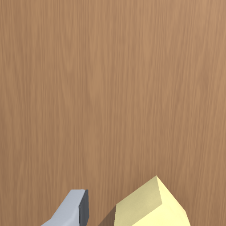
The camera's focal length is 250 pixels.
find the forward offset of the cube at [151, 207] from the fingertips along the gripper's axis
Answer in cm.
11.5 cm or so.
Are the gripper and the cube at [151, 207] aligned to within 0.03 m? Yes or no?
no
